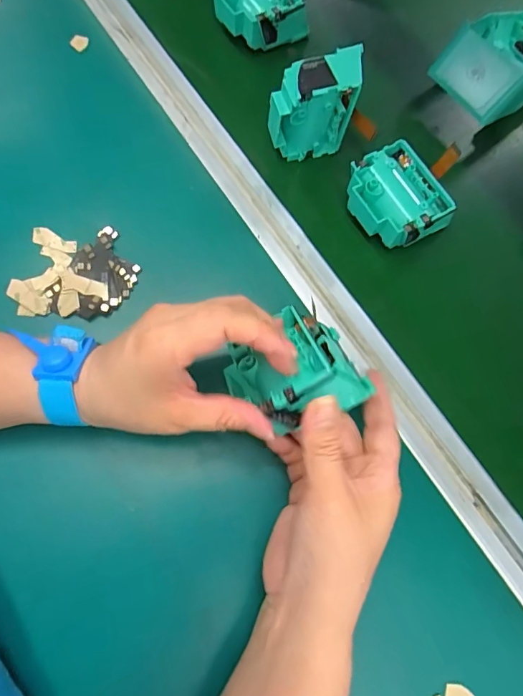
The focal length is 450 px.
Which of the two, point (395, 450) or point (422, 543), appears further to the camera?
point (422, 543)

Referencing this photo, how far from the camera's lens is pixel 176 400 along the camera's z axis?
25.4cm

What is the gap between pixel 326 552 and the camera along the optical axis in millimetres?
233

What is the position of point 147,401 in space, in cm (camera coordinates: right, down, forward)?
(-6.3, 2.9, 25.1)

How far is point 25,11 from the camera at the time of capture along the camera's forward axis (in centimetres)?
43.1

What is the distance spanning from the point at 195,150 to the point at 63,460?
0.908 ft

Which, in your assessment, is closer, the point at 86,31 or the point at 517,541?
the point at 517,541

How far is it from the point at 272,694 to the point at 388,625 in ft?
0.35

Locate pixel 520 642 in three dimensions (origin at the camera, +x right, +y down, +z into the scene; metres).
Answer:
(0.168, 0.191, 0.298)

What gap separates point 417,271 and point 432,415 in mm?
127

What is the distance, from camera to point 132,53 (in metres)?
0.42

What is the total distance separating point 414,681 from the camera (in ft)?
0.94

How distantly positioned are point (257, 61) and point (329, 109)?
13.1 cm

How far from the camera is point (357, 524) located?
0.771 feet

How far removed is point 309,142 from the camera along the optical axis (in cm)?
38.9

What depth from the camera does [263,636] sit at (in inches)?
9.59

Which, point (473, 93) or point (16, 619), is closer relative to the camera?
point (16, 619)

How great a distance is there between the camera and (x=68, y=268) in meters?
0.35

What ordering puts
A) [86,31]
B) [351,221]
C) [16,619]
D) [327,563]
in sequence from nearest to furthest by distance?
[327,563] < [16,619] < [351,221] < [86,31]

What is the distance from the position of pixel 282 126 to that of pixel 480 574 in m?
0.36

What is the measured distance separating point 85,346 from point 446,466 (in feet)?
0.86

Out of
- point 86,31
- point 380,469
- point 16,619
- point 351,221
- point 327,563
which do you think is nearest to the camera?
point 327,563

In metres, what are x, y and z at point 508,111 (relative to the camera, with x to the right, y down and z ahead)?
(0.226, -0.218, 0.411)
